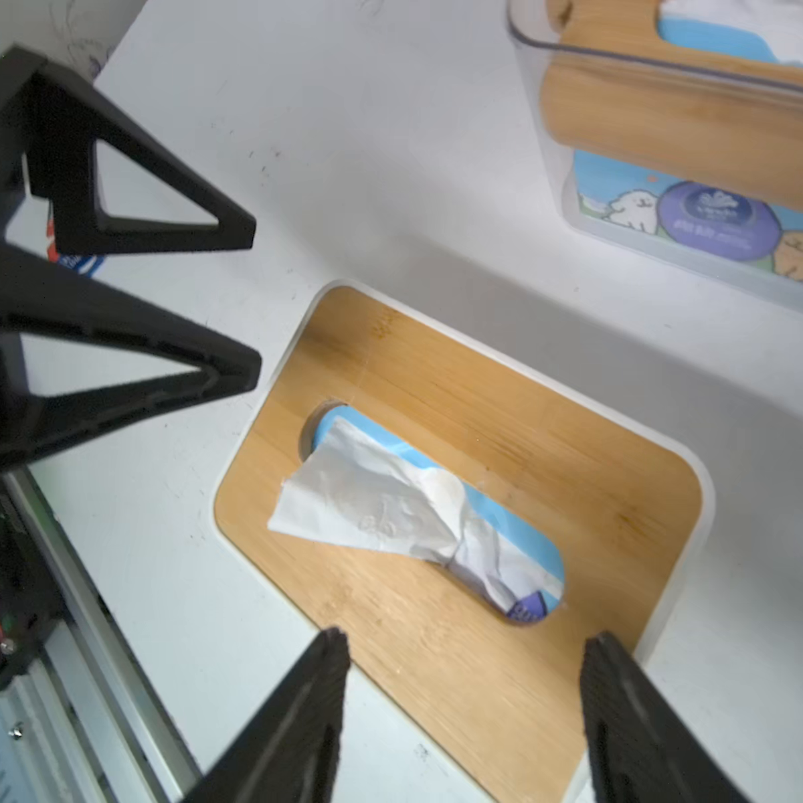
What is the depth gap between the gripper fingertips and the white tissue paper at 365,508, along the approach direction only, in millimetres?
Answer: 65 mm.
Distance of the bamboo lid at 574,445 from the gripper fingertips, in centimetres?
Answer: 7.9 cm.
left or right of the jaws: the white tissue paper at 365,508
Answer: Left.
